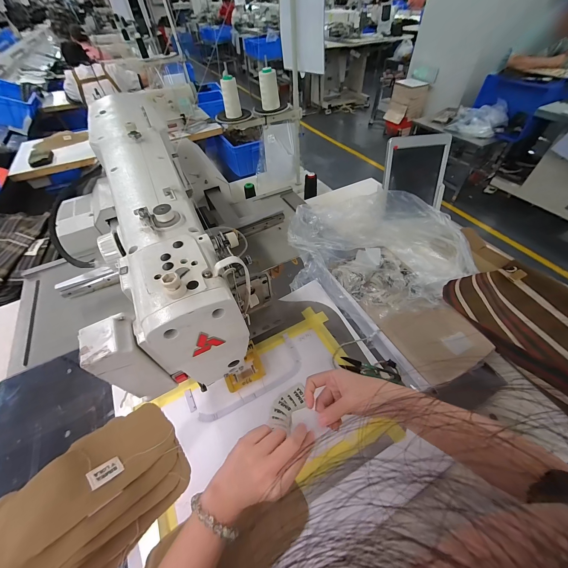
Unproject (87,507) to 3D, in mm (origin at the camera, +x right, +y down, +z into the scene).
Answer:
(-250, 285, 318)

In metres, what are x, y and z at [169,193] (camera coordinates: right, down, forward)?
(-0.176, -0.139, 0.384)

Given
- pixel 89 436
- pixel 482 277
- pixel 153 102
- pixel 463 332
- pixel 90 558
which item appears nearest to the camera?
pixel 90 558

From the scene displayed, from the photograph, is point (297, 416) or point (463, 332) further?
point (463, 332)

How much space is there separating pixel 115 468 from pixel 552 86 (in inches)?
108.62

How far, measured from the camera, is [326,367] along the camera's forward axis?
1.525 feet

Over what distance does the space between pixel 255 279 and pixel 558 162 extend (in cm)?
252.4

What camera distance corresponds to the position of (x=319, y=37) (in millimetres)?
709

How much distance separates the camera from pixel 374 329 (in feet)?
1.645

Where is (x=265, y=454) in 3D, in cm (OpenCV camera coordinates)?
(-2.1, 19.0, 27.9)

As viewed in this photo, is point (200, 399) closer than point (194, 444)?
No

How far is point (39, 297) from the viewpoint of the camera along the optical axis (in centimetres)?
62.2

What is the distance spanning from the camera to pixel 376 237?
25.17 inches

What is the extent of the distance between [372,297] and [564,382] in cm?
31.8

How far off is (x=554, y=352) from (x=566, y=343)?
0.037 meters

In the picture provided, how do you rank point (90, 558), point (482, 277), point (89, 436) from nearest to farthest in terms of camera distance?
1. point (90, 558)
2. point (89, 436)
3. point (482, 277)

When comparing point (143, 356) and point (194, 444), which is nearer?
point (143, 356)

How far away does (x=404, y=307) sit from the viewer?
490 millimetres

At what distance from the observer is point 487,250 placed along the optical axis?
0.642m

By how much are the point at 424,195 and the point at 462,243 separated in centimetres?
16.3

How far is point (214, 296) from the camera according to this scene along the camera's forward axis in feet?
0.856

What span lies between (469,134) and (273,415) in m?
2.530

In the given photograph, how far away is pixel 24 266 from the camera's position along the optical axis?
723 mm
